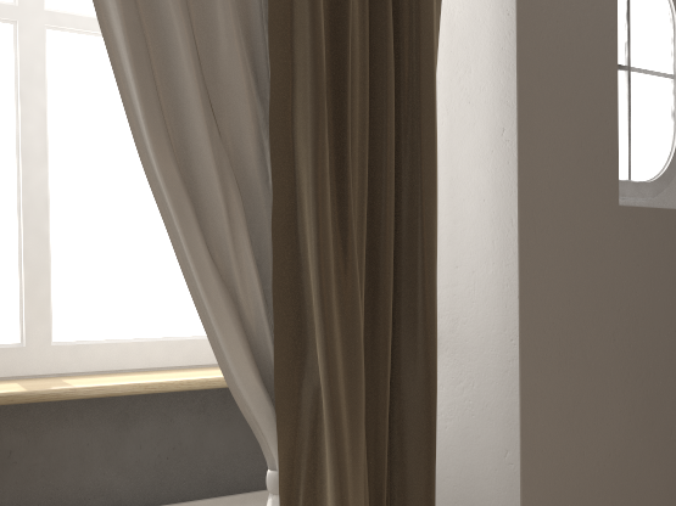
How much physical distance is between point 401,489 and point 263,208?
74cm

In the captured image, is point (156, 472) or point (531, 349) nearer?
point (531, 349)

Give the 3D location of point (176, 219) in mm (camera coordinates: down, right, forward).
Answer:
(-71, -340, 2260)

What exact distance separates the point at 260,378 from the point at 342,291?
0.88ft

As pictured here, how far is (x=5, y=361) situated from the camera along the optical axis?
9.34 feet

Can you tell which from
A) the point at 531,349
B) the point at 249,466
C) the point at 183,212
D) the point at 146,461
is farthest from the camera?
the point at 249,466

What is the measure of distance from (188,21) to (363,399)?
35.4 inches

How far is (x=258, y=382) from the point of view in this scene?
7.75ft

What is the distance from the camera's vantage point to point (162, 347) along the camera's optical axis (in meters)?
3.18

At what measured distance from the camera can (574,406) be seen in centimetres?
283

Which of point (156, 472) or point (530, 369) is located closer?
point (530, 369)

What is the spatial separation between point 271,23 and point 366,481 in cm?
106

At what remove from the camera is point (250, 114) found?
2369mm

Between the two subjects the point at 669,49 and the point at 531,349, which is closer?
the point at 531,349

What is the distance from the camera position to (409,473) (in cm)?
255

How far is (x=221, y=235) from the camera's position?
2330 mm

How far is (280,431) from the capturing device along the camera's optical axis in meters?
2.33

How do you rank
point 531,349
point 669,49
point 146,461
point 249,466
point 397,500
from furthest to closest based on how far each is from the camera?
1. point 669,49
2. point 249,466
3. point 146,461
4. point 531,349
5. point 397,500

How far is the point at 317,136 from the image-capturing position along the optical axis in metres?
2.33

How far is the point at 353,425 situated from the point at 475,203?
74cm

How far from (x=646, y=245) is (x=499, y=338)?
1.93 ft

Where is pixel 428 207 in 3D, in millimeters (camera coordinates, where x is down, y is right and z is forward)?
(-106, 210, 2589)

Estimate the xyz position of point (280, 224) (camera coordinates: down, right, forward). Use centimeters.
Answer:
(-6, -13, 236)
